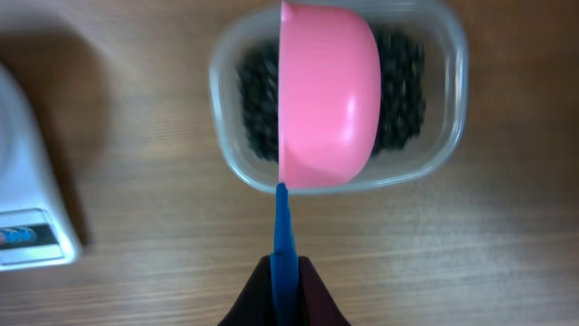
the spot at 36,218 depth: 26.1cm
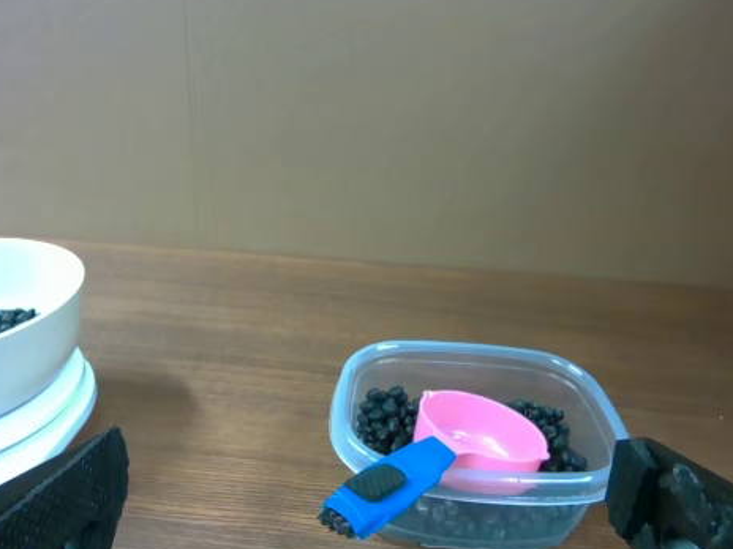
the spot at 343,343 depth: 47.3cm
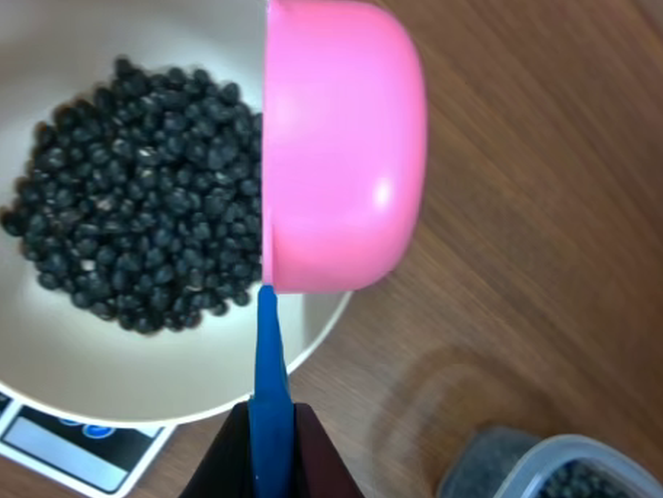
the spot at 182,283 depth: 21.5cm
